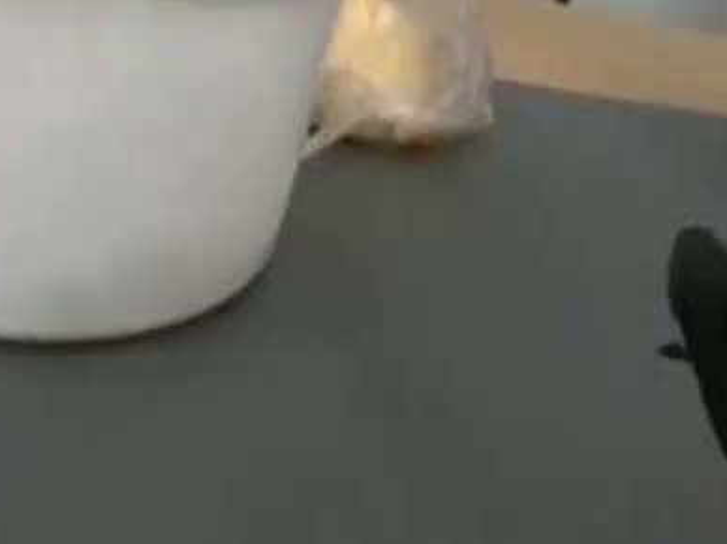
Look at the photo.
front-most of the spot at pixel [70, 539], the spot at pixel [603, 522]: the spot at pixel [70, 539]
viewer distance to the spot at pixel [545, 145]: 51.9 cm
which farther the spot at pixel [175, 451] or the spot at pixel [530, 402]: the spot at pixel [530, 402]
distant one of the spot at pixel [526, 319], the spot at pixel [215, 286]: the spot at pixel [526, 319]
